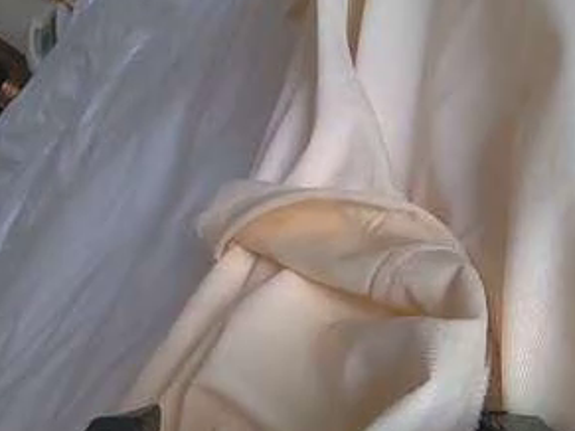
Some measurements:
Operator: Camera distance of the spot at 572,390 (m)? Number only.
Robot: 0.192
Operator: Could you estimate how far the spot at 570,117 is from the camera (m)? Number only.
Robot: 0.224
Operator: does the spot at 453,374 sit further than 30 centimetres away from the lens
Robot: no
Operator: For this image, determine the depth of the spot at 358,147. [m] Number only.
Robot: 0.302
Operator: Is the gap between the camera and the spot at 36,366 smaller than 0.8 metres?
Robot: yes
